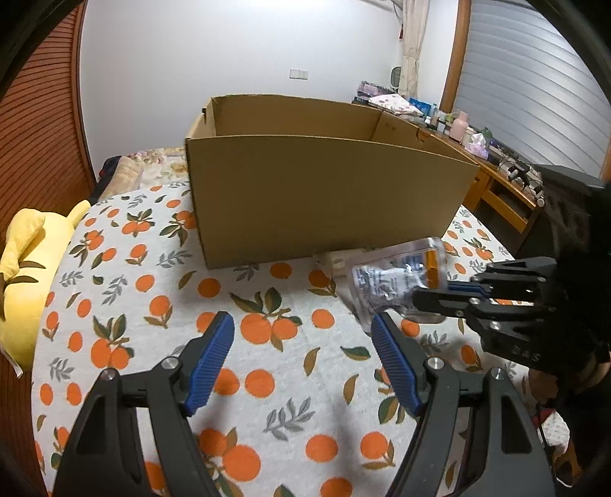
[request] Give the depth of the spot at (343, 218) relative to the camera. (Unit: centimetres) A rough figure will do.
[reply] ~21 centimetres
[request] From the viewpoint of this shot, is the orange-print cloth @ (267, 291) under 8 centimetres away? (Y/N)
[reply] N
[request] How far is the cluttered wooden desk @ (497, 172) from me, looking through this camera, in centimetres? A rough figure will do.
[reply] ~95 centimetres
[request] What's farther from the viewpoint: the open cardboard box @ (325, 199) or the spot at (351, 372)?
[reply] the open cardboard box @ (325, 199)
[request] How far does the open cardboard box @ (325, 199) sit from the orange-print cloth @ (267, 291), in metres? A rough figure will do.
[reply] ~0.09 metres
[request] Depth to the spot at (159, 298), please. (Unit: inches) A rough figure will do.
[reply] ~7 inches
